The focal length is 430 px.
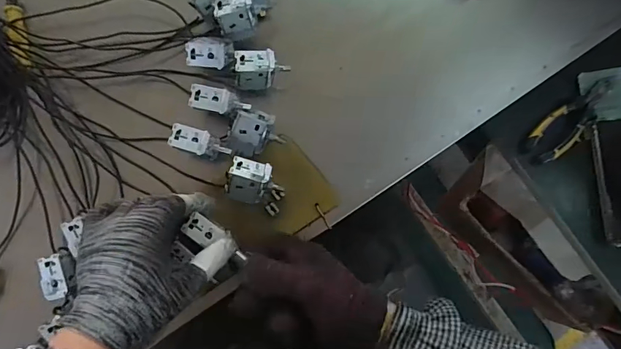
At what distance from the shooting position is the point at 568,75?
0.567 meters

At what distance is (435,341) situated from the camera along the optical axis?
1.173 feet

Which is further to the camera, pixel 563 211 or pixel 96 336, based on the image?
pixel 563 211

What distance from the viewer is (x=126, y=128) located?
458mm

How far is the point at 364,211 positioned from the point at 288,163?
0.169 m

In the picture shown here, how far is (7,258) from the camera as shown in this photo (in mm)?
439

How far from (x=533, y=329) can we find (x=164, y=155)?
114.5cm

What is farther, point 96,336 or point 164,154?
point 164,154

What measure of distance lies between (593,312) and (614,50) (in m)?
0.378

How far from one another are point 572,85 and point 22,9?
66.7 cm

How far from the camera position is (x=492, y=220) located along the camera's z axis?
687 millimetres

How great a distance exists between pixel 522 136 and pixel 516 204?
13.8 cm

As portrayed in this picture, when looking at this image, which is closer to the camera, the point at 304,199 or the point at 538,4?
the point at 304,199

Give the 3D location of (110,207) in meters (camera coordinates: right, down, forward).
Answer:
(-0.179, 0.030, 0.383)

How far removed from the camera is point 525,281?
0.634 metres

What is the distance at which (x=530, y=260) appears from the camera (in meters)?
0.663

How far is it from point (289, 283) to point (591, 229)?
0.423 metres

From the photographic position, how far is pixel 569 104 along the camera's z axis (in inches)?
22.13

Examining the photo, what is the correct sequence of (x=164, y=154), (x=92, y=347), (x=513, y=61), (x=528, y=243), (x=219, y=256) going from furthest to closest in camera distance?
(x=528, y=243) > (x=513, y=61) > (x=164, y=154) > (x=219, y=256) > (x=92, y=347)

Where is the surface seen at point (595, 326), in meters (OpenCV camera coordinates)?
(0.428, 0.228, 0.645)

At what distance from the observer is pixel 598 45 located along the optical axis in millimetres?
551

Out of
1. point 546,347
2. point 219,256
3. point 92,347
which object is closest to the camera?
point 92,347

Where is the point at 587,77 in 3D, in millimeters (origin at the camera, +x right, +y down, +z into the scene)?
(371, -130, 576)
